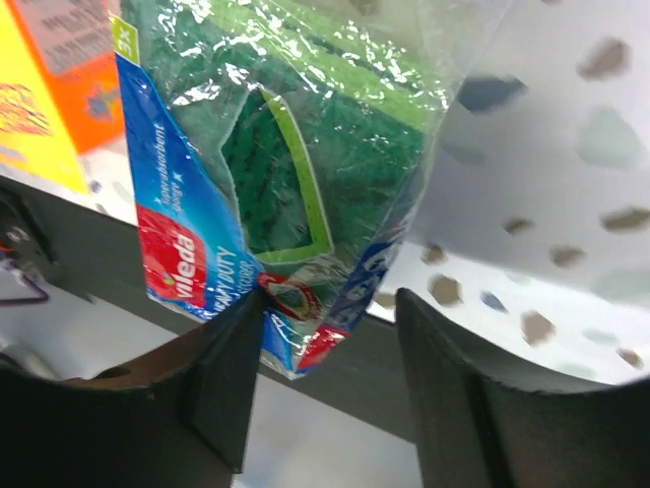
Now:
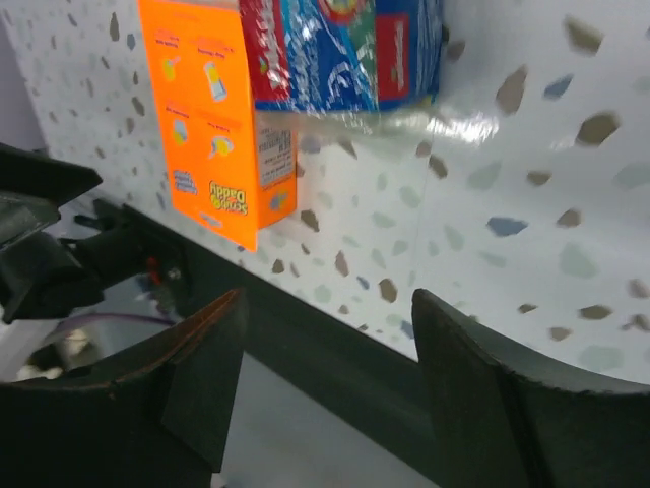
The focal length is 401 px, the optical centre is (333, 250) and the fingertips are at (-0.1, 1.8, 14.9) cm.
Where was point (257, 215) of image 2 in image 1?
[64, 128]
